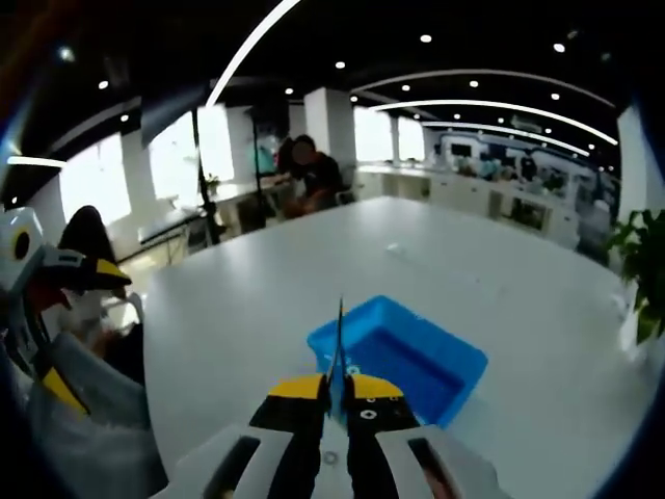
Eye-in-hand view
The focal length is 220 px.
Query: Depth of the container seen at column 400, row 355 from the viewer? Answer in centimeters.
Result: approx. 26.6 centimeters
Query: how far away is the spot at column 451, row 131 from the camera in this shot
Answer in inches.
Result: approx. 164.2 inches
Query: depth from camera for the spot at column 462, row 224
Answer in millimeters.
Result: approx. 720 millimeters
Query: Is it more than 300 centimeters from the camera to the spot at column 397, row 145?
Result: yes
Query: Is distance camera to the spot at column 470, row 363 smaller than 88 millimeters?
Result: no
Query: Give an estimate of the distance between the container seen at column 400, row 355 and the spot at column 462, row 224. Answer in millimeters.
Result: approx. 659 millimeters
